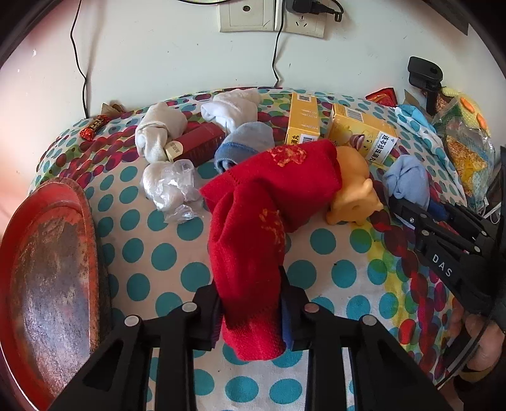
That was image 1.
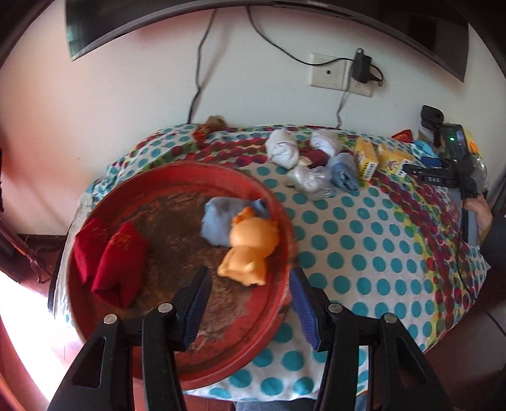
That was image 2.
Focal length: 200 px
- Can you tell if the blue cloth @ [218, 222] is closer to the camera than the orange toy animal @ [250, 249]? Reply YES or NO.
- NO
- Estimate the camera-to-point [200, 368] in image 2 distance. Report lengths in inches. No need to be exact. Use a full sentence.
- From where the picture was taken, point [200, 368] in image 2 is about 6 inches away.
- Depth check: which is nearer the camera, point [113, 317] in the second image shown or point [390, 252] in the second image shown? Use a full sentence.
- Between point [113, 317] in the second image shown and point [390, 252] in the second image shown, the lens is nearest to point [113, 317] in the second image shown.
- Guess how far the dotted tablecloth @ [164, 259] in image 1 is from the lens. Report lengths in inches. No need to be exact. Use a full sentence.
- Along the camera's viewing axis, the dotted tablecloth @ [164, 259] in image 1 is 6 inches out.
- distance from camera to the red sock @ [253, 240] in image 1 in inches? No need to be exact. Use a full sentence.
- The red sock @ [253, 240] in image 1 appears at a camera distance of 4 inches.
